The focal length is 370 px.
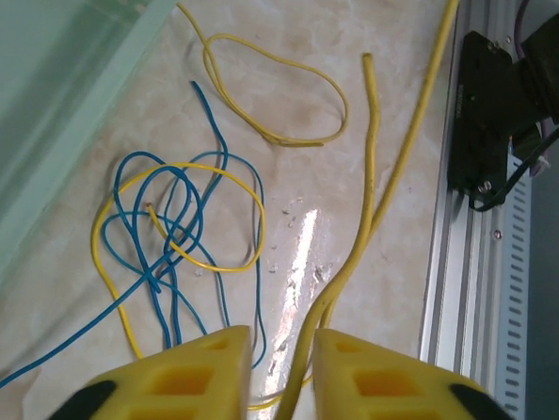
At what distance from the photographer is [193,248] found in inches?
9.49

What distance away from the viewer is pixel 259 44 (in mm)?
312

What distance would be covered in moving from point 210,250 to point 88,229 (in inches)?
3.08

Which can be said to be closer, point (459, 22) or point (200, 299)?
point (200, 299)

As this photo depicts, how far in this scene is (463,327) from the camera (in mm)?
329

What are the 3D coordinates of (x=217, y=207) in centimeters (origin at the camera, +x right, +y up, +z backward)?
(-4.4, 0.2, -26.8)

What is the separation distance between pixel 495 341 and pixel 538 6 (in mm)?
461

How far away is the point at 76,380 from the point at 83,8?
245 millimetres

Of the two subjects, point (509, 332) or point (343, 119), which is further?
point (509, 332)

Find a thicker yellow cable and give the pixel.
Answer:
(366, 217)

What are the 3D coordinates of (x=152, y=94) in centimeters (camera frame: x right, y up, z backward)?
(-9.2, 8.3, -26.7)

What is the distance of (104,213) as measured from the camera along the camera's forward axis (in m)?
0.23

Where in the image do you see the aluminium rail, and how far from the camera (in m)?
[474, 264], 0.351 m

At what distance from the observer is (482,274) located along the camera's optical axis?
35.2 centimetres

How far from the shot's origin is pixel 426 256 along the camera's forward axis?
0.33m

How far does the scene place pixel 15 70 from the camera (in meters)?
0.23

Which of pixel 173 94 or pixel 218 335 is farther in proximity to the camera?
pixel 173 94

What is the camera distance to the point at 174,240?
0.807 feet

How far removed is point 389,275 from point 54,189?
25.2cm
